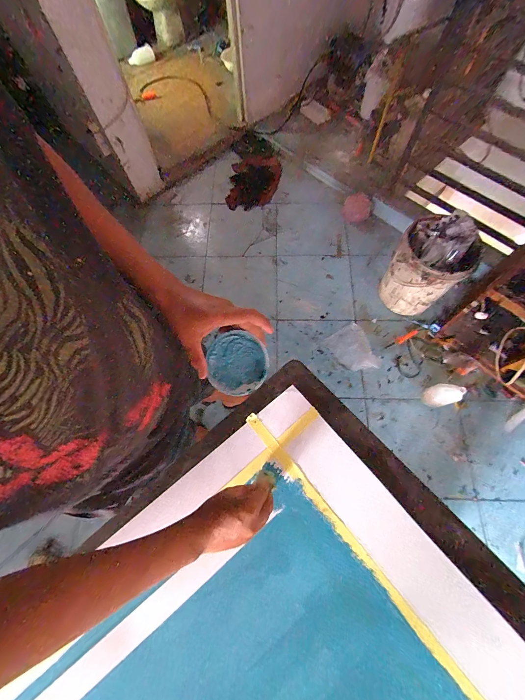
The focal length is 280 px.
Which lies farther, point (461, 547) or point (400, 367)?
point (400, 367)

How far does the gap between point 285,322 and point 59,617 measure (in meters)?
1.23

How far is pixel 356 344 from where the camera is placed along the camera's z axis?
1321mm

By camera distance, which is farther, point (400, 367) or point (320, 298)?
point (320, 298)

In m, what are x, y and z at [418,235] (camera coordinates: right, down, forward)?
(0.627, -0.460, 1.130)

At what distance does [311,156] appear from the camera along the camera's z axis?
181.0 centimetres

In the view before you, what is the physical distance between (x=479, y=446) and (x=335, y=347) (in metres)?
0.73

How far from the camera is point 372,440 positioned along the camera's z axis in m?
0.51

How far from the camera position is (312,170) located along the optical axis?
5.742ft

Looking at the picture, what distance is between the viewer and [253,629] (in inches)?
16.63

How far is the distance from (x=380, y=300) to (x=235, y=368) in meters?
1.20

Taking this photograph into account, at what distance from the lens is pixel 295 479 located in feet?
1.61

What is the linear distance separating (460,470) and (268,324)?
1.22 metres

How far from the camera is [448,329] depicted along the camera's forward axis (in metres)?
1.29

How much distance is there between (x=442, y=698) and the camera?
383 millimetres

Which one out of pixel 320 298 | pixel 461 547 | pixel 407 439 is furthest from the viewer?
pixel 320 298

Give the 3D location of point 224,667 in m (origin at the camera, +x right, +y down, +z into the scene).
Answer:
(-0.055, 0.460, 0.408)

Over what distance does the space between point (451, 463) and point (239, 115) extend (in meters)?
2.23

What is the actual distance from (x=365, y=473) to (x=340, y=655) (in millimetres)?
252

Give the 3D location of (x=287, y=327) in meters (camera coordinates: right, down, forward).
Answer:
(0.125, -0.113, 1.397)

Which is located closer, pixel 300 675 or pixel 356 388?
pixel 300 675

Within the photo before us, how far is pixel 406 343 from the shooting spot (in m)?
1.32

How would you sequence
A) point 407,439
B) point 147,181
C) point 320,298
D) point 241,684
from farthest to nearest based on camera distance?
point 147,181 > point 320,298 > point 407,439 > point 241,684
